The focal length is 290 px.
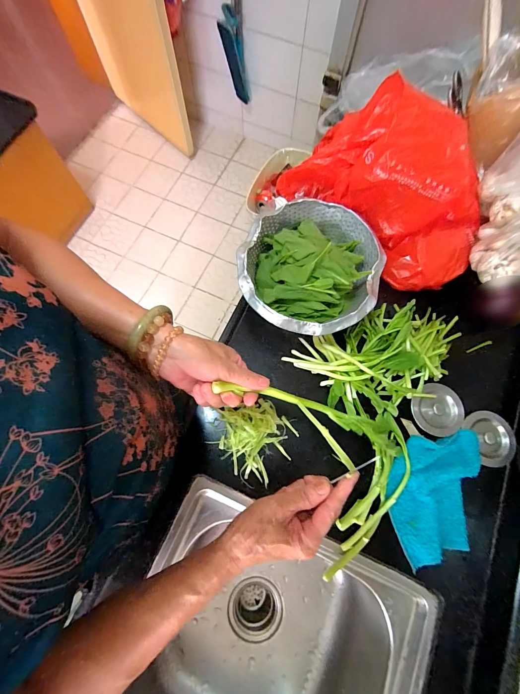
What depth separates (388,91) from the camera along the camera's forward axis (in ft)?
1.321

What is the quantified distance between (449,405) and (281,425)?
286 millimetres

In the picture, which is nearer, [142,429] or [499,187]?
[142,429]

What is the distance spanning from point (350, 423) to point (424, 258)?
0.332m

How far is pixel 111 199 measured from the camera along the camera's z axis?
167.4 centimetres

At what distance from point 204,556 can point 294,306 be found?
0.376m

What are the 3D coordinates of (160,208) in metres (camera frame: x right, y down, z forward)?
(-0.550, -0.767, 1.622)

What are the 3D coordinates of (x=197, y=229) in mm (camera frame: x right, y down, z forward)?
(-335, -634, 1578)

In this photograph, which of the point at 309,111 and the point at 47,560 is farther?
the point at 309,111

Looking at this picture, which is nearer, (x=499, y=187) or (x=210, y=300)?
(x=499, y=187)

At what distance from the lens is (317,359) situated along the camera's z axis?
0.521m

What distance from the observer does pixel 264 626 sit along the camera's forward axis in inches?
24.01

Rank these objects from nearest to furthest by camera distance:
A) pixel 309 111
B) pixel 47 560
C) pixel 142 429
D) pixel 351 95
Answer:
pixel 47 560 → pixel 142 429 → pixel 351 95 → pixel 309 111

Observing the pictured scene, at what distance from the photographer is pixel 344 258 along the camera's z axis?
491 mm

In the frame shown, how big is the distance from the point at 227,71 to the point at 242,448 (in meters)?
1.791

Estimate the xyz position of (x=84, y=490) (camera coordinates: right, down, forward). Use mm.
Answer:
(-121, 98, 201)

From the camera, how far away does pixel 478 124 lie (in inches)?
19.19

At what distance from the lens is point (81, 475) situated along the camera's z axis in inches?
7.88

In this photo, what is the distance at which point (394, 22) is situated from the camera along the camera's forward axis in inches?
24.53

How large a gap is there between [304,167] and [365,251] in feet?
0.582

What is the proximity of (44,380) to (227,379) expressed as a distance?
0.596 ft

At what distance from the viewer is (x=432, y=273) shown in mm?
517

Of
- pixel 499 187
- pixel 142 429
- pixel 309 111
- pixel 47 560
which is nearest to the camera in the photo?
pixel 47 560
